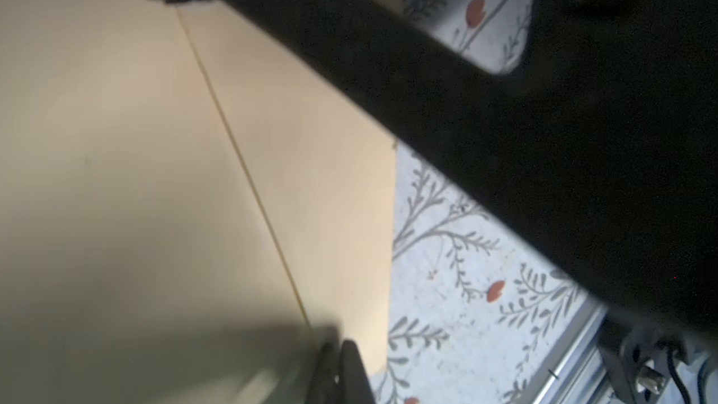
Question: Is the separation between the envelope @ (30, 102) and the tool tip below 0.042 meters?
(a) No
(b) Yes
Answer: (a)

